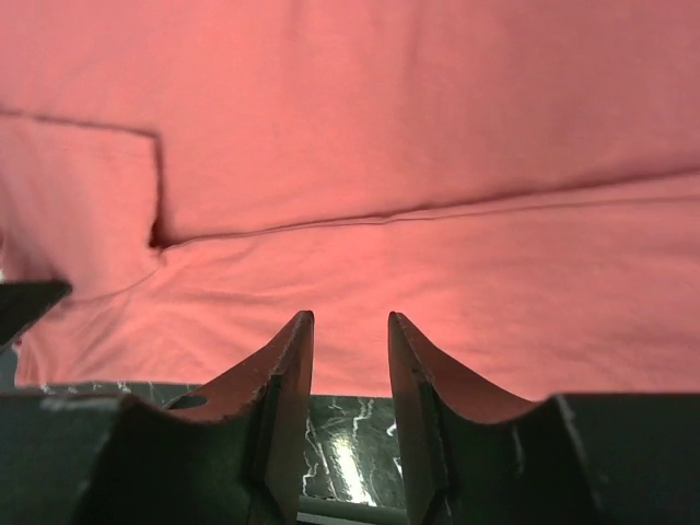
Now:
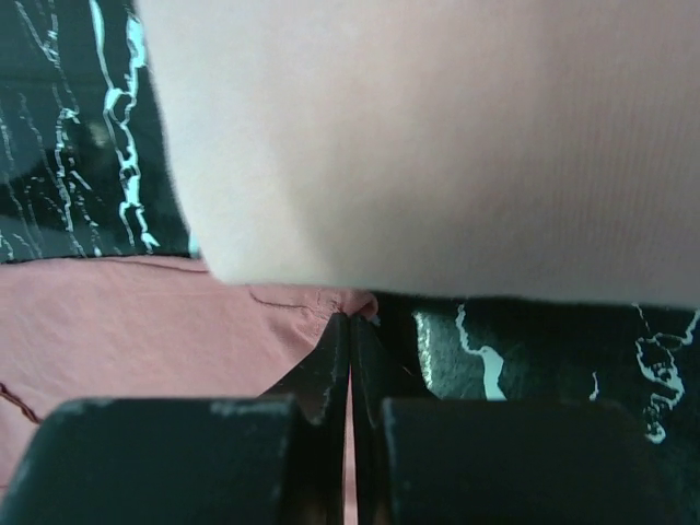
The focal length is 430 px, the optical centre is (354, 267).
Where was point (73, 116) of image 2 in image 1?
out of view
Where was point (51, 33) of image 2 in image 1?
out of view
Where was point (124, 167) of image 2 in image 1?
out of view
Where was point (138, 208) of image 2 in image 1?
out of view
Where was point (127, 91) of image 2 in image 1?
out of view
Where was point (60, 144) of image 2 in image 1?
out of view
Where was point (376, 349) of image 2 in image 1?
on the gripper
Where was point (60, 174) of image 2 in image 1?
out of view
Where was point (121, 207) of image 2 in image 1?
out of view
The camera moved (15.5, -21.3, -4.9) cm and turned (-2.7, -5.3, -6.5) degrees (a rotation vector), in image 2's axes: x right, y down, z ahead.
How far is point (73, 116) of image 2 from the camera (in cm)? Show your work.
Match in image 1: out of view, so can't triangulate
Depth by eye ~ 23.1 cm
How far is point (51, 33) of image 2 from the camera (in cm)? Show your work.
Match in image 1: out of view, so can't triangulate
Depth by eye ~ 22.0 cm
